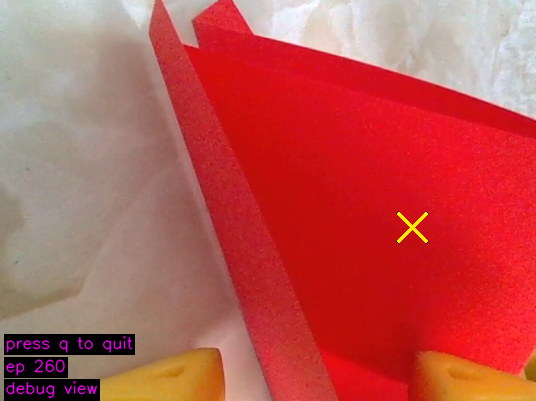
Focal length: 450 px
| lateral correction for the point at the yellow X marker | right |
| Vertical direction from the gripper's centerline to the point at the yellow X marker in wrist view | up |
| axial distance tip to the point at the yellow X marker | 0.010 metres |
